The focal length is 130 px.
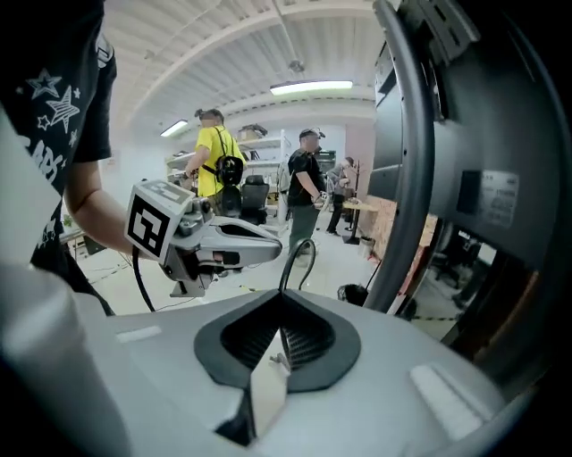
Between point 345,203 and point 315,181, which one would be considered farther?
point 345,203

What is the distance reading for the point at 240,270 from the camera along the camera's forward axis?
1466 mm

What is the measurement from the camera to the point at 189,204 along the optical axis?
146mm

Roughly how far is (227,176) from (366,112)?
108.49 inches

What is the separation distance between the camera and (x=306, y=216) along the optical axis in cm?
140.5

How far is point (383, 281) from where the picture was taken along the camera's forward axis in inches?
7.03

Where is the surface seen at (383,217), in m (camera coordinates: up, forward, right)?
(0.117, 1.720, 1.441)

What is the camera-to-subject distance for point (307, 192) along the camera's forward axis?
1.305m

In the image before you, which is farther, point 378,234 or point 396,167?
point 378,234

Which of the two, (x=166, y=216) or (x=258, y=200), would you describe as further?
(x=258, y=200)

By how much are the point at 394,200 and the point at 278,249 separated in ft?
1.158

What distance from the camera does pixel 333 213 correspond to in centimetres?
251.2

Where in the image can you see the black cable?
[286,270]

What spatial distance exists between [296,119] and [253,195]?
6.171 feet

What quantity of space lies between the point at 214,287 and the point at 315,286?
3.319 feet

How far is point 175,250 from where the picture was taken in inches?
4.85

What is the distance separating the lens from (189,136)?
3008mm

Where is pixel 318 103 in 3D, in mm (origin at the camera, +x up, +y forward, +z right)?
(2345, 2052, 647)
